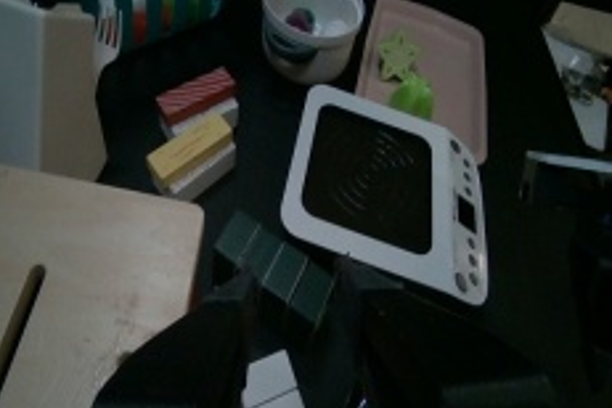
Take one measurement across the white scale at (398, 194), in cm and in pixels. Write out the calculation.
Physical span ≈ 18.9 cm
Edge pixels: (292, 156), (484, 224)
Span in pixels = √((484 - 292)² + (224 - 156)²) = 204 px
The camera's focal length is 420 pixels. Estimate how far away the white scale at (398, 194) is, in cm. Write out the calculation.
Distance from the camera = focal length × physical span / span in pixels = 420 × 18.9 / 204 = 38.9 cm
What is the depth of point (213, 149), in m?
0.392
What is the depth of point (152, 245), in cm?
23.1
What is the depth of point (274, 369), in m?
0.284
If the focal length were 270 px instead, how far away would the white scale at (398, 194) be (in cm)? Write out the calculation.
Distance from the camera = focal length × physical span / span in pixels = 270 × 18.9 / 204 = 25.0 cm
